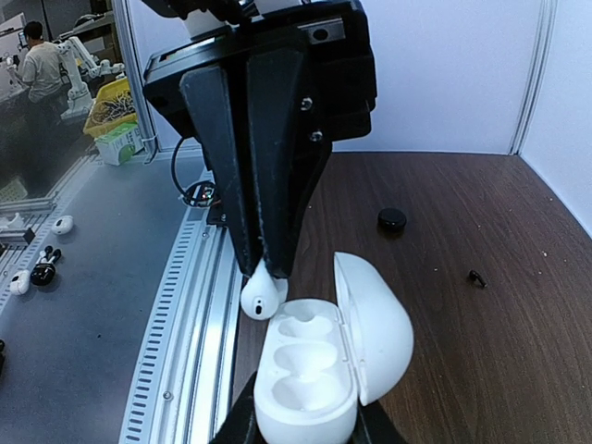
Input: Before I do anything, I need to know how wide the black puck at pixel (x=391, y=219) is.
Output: 5 centimetres.
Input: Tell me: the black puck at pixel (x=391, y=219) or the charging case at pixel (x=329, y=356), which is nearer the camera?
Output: The charging case.
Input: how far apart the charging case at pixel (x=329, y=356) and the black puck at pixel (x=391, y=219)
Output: 46 centimetres.
